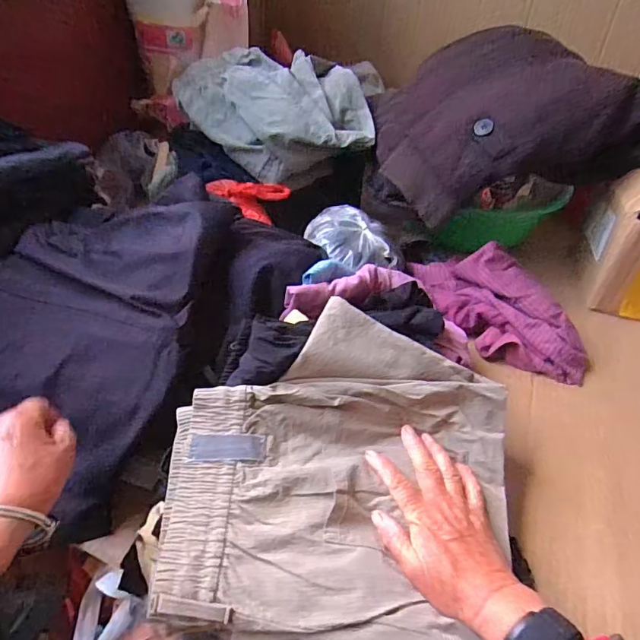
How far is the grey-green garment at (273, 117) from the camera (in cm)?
79.0
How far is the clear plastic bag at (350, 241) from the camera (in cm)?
70.1
